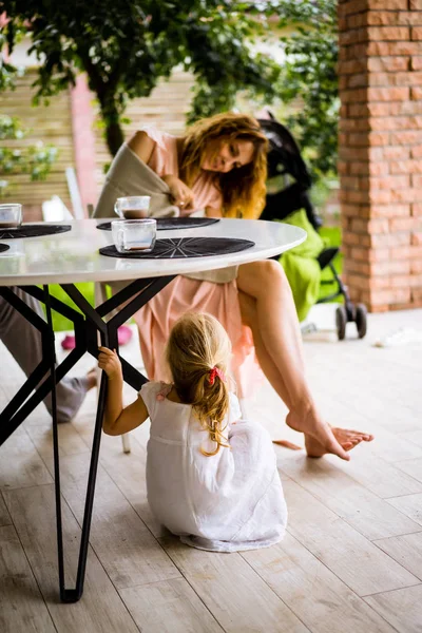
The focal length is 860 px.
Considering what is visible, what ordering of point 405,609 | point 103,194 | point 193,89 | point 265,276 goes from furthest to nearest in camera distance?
1. point 193,89
2. point 103,194
3. point 265,276
4. point 405,609

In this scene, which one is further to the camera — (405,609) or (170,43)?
(170,43)

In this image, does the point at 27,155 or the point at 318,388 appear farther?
the point at 27,155

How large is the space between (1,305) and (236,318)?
77 centimetres

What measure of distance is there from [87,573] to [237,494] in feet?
1.24

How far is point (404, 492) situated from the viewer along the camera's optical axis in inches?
88.7

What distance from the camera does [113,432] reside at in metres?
2.07

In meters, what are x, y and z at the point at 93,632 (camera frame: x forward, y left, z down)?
(1.65, 0.23, 0.61)

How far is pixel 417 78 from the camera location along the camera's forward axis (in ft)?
14.2

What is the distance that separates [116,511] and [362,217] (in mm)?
2639

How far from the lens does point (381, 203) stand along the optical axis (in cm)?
438

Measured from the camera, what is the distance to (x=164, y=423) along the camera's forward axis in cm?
197

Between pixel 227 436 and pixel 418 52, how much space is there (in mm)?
2975

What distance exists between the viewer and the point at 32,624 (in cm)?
170

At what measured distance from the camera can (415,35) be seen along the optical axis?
4305 mm

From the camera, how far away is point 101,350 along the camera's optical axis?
201 centimetres

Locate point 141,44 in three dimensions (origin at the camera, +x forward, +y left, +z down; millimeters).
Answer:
(4414, 356, -1399)

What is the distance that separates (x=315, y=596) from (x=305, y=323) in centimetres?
260

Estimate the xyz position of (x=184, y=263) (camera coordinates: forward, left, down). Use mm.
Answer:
(1742, 55, -108)

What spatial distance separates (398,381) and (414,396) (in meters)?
0.20

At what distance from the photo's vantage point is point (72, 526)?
214 cm

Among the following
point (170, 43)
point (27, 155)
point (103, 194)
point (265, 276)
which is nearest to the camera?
point (265, 276)

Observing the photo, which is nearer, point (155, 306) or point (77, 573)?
point (77, 573)
